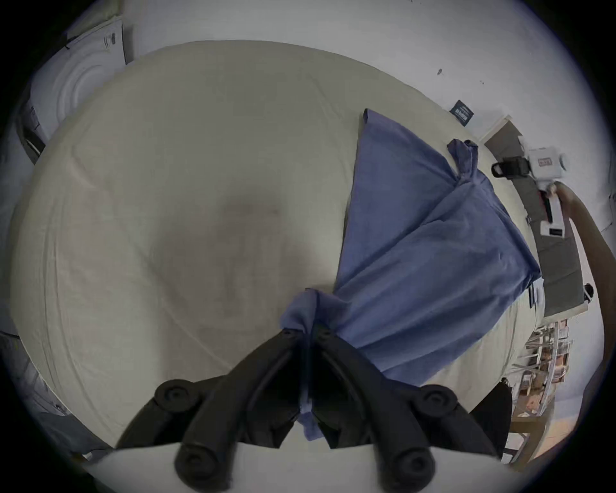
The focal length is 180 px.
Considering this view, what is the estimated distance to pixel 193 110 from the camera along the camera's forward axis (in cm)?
15.7

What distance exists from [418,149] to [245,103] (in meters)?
0.26

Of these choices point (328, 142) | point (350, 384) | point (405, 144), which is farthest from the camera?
point (405, 144)

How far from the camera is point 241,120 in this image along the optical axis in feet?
0.55

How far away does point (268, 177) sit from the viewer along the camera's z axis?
0.532 feet

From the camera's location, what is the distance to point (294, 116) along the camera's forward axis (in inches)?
7.50

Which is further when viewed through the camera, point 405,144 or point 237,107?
point 405,144

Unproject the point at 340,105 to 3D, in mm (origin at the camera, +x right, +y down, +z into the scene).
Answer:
(52, -227, 232)

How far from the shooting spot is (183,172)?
0.458ft

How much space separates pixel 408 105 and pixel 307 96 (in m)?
0.35

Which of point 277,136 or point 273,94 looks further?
point 273,94

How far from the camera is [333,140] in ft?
0.64

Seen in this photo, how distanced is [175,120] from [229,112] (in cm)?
7.1

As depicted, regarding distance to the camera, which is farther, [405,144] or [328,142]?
[405,144]

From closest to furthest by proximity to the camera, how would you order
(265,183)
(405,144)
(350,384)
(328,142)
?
(350,384), (265,183), (328,142), (405,144)

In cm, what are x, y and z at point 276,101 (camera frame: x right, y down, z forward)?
(-4.4, -20.0, 19.5)

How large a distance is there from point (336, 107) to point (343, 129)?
63 millimetres

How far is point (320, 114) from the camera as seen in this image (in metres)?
0.21

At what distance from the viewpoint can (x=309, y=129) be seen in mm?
189

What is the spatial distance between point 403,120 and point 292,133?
276 mm

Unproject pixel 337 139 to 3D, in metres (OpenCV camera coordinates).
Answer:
(0.035, -0.134, 0.199)

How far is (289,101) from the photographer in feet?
0.66

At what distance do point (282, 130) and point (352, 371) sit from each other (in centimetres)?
22.0
